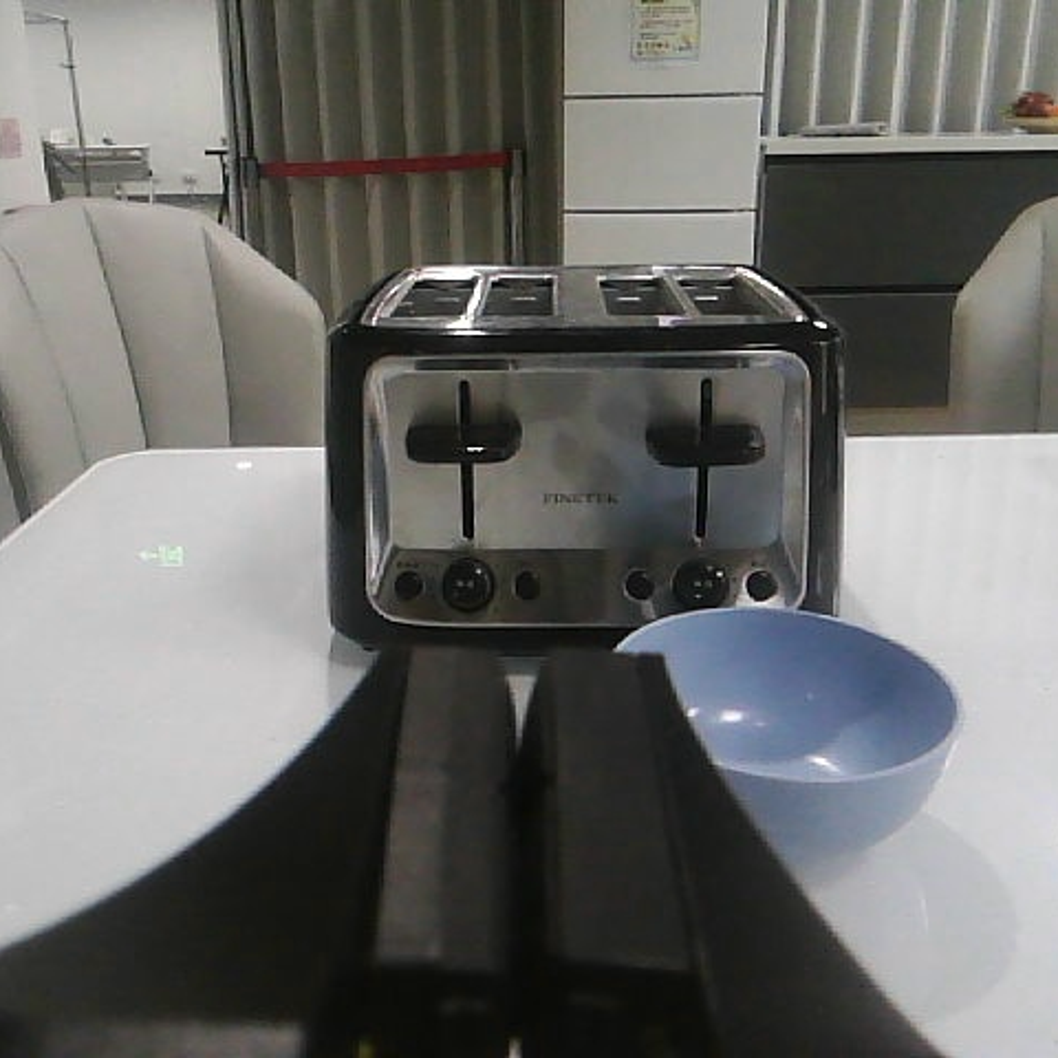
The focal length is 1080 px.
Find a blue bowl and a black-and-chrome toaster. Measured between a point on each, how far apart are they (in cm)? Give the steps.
Blue bowl: pixel (792, 724), depth: about 47.4 cm
Black-and-chrome toaster: pixel (583, 483), depth: about 52.7 cm
Offset in the image plane: about 13.7 cm
Depth offset = 52.7 - 47.4 = 5.3 cm
Total distance = sqrt(offset in the image plane^2 + depth offset^2) = sqrt(13.7^2 + 5.3^2) = 14.7 cm
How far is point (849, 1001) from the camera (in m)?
0.068
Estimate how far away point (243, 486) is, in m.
0.843
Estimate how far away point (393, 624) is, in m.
0.544
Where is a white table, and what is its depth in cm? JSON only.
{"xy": [126, 686], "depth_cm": 54.5}
